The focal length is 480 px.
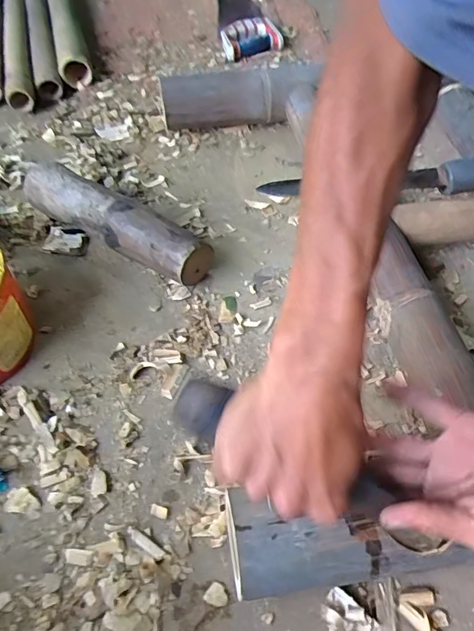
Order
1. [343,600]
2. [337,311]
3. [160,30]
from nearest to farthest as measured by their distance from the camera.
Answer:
[337,311] → [343,600] → [160,30]

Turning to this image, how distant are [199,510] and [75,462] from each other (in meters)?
0.122

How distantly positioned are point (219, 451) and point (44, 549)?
212 mm

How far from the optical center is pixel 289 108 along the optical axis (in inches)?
27.07

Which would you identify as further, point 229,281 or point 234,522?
point 229,281

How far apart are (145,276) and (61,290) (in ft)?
0.321

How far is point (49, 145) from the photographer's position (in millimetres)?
742

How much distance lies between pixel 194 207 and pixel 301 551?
452mm

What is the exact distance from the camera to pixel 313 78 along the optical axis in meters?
0.695

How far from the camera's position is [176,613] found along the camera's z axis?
0.367m

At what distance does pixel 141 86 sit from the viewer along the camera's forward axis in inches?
32.82

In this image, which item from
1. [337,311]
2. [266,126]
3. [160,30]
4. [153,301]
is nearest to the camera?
[337,311]

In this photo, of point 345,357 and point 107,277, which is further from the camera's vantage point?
point 107,277

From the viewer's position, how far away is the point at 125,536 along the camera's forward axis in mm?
398

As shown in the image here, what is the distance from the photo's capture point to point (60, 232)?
0.600 meters

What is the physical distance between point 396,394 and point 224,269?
0.296 meters

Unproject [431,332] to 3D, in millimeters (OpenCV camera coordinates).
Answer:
(182, 16, 445)

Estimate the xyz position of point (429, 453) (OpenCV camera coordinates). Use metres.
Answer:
(0.132, 0.094, 0.325)

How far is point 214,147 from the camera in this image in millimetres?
732

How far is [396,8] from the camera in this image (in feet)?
0.761

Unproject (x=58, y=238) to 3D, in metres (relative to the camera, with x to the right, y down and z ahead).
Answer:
(-0.224, -0.097, 0.597)

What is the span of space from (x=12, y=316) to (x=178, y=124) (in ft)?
1.347

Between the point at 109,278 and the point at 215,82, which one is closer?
the point at 109,278
